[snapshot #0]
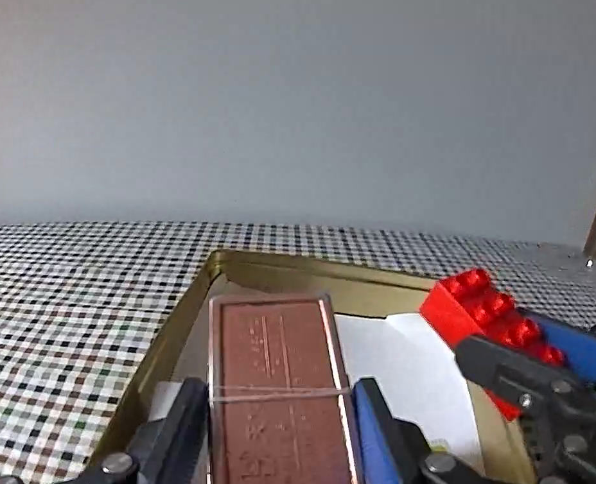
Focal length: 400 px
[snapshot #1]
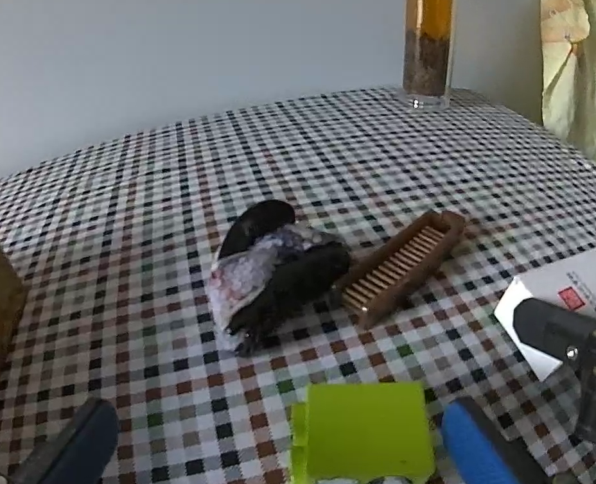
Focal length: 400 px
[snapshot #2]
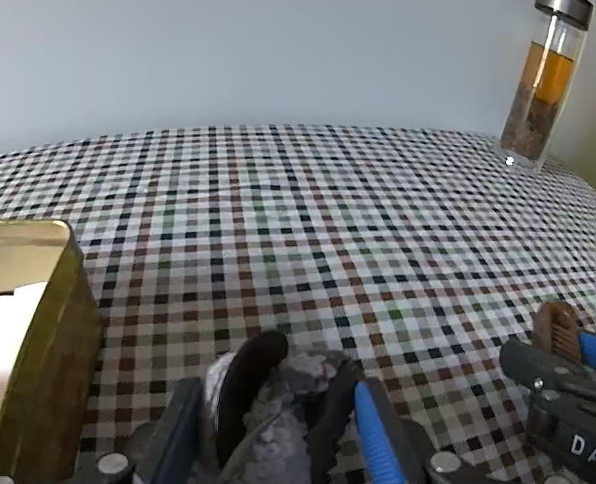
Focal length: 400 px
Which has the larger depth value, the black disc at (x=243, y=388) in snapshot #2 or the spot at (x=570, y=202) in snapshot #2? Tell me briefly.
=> That would be the spot at (x=570, y=202) in snapshot #2.
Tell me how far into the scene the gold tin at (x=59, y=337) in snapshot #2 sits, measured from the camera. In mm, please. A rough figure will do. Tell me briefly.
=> Roughly 105 mm from the viewpoint.
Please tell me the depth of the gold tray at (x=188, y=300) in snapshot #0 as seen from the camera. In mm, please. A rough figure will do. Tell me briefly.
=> Close to 246 mm.
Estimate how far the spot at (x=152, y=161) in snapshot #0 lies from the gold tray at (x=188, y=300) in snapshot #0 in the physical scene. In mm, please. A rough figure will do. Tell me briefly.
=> I'd say 262 mm.
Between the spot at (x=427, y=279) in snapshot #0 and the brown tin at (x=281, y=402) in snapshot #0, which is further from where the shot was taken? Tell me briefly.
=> The spot at (x=427, y=279) in snapshot #0 is further.
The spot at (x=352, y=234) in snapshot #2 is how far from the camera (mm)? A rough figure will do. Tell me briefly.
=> 233 mm or so.
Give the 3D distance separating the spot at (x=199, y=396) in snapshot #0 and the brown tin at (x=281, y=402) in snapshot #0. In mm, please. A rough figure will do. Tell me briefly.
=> I'd say 24 mm.
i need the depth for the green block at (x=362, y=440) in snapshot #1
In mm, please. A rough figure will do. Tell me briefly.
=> The camera is 100 mm from the green block at (x=362, y=440) in snapshot #1.
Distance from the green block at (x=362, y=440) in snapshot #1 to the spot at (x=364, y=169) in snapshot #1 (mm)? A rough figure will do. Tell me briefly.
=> About 223 mm apart.
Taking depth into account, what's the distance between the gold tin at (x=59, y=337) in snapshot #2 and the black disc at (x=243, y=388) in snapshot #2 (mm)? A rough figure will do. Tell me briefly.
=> ~63 mm
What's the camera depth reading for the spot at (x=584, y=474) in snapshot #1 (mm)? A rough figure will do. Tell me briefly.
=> 103 mm, roughly.
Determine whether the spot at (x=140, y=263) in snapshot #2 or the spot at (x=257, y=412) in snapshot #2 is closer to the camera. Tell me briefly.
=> It's the spot at (x=257, y=412) in snapshot #2.
